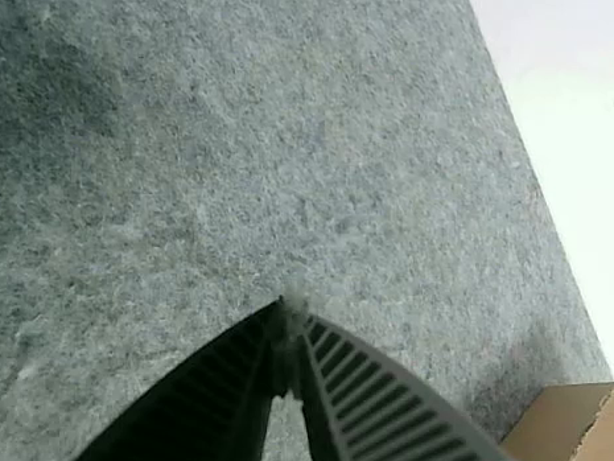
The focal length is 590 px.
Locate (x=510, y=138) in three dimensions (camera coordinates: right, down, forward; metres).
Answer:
(0.151, -0.069, 0.439)

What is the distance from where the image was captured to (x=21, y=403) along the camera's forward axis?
18.2 centimetres

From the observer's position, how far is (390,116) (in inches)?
13.31

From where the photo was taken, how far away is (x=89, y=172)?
0.211 metres

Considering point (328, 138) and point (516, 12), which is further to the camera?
point (516, 12)

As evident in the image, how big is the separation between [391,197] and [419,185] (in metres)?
0.028

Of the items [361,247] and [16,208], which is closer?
[16,208]

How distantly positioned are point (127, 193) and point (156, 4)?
0.272ft

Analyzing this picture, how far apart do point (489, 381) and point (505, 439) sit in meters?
0.035

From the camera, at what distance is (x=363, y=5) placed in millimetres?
344

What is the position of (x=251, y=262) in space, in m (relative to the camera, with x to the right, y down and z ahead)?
(-0.023, 0.013, 0.249)

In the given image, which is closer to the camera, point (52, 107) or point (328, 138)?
point (52, 107)

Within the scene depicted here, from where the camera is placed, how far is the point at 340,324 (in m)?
0.274

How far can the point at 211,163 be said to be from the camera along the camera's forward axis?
0.809 feet

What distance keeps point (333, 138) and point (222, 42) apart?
72mm

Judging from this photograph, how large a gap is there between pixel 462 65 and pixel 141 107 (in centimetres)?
25.9

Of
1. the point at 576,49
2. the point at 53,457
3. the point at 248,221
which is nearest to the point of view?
the point at 53,457

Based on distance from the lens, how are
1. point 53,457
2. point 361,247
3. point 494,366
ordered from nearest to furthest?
point 53,457 → point 361,247 → point 494,366

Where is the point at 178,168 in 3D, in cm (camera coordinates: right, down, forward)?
(-5.0, -2.4, 23.5)

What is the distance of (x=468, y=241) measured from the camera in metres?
0.366

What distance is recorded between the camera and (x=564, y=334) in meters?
0.431

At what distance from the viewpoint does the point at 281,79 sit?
0.285m

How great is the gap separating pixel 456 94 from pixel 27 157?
0.284 meters
